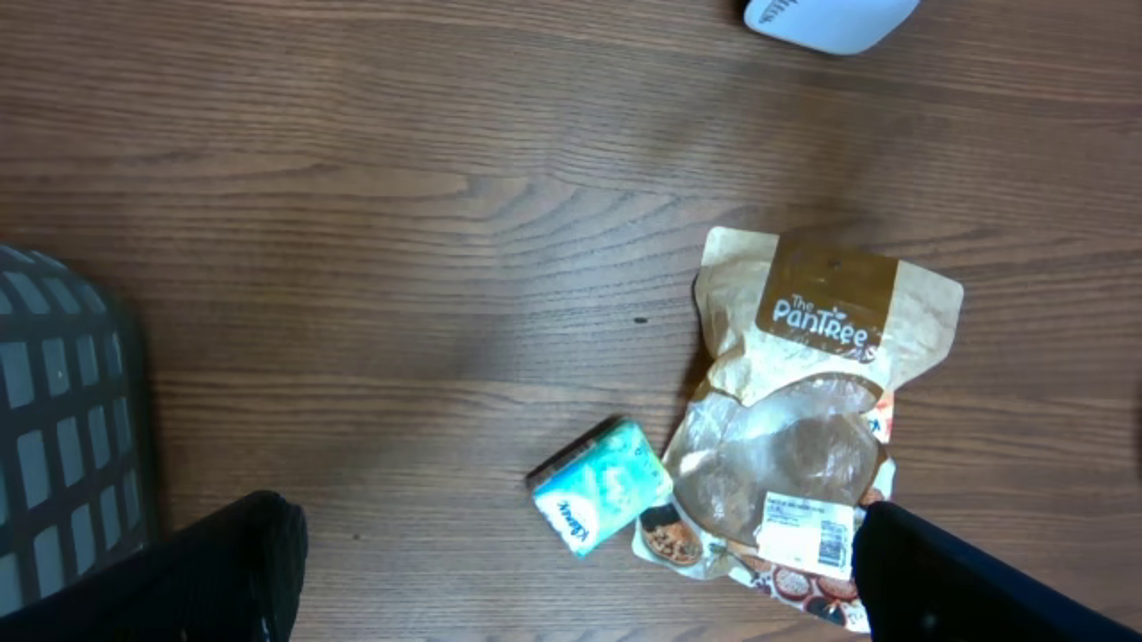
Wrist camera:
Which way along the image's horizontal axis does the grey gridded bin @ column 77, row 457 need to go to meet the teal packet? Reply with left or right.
right
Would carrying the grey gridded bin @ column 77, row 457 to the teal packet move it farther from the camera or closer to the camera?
farther
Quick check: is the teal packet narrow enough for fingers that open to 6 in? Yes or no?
yes
